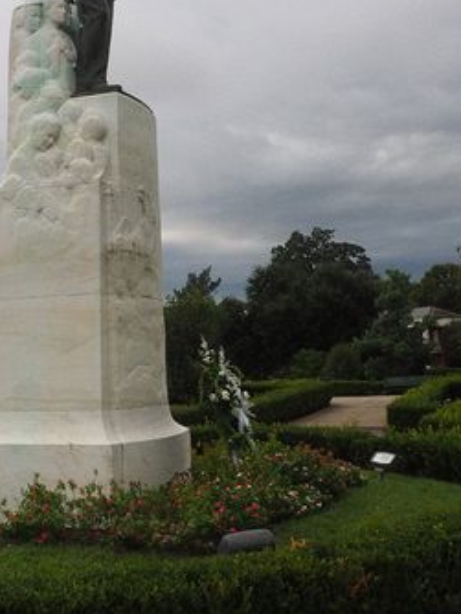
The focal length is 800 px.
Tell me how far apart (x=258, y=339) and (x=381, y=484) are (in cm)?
3618

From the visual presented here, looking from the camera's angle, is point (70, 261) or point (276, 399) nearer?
point (70, 261)

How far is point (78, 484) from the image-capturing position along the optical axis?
745 cm

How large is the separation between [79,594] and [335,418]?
18.7m

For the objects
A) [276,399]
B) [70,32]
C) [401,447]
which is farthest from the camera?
[276,399]

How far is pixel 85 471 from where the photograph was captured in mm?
7435

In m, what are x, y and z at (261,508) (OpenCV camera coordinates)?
(0.26, 1.75, 7.36)

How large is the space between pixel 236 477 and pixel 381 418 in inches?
551

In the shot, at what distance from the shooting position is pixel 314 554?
5081mm

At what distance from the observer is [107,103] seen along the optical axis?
319 inches

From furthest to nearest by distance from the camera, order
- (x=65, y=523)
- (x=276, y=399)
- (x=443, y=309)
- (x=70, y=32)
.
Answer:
1. (x=443, y=309)
2. (x=276, y=399)
3. (x=70, y=32)
4. (x=65, y=523)

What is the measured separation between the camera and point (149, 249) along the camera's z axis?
8440 millimetres

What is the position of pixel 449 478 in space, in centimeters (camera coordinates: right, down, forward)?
(271, 211, 1059)

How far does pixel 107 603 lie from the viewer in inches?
172

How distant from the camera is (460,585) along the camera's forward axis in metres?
5.39

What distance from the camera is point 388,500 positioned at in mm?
8677

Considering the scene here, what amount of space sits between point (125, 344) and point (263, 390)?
1914 centimetres

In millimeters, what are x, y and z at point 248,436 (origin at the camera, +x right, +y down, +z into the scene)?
(191, 1412, 9143)

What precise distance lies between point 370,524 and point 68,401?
3.14 m

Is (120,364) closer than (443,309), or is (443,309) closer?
(120,364)

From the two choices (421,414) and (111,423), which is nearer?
(111,423)

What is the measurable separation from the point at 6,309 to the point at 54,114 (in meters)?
2.08

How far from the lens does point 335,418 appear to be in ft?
74.1
